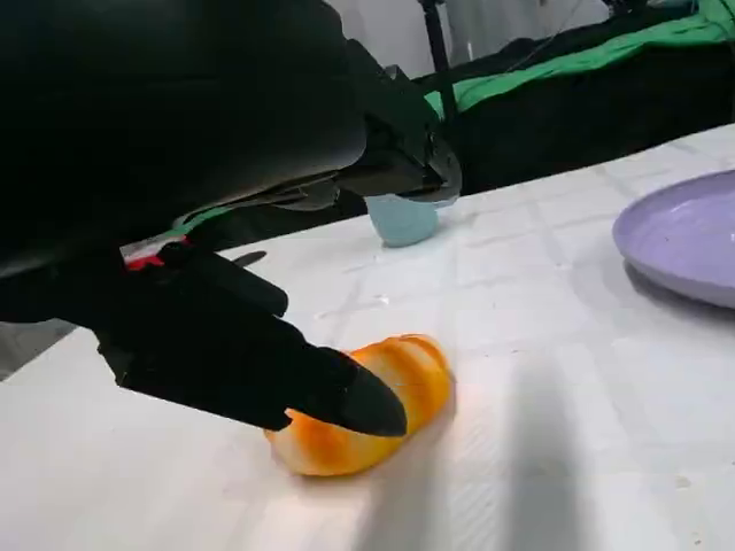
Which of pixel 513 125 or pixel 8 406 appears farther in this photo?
pixel 513 125

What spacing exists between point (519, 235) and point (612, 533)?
11.89 inches

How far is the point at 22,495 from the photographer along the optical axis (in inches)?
11.20

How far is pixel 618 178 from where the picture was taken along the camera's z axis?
0.492m

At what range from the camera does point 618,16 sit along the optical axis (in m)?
1.154

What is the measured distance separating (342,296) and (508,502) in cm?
26.2

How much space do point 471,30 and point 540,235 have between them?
5.504 ft

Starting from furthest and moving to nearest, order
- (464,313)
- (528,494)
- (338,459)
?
(464,313) > (338,459) > (528,494)

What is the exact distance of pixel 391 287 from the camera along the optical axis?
1.337 ft

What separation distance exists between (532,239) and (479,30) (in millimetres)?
1685

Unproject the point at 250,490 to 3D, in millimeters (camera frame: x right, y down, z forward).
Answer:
(-62, 109, 229)

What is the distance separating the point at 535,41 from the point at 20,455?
1.276 m

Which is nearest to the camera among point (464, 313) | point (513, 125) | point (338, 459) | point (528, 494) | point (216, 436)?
point (528, 494)

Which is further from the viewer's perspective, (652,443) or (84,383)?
(84,383)

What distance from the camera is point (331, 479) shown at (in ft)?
0.723

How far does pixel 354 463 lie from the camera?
0.685 ft

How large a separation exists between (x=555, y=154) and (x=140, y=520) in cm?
79.2

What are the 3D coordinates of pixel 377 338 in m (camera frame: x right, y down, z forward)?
(0.003, 0.045, 0.332)

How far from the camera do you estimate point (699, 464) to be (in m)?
0.172

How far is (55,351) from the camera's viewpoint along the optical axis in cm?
52.0

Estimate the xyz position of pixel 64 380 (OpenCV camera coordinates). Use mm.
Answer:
(-300, 101, 435)

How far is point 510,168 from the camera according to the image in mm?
810

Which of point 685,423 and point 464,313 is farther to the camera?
point 464,313
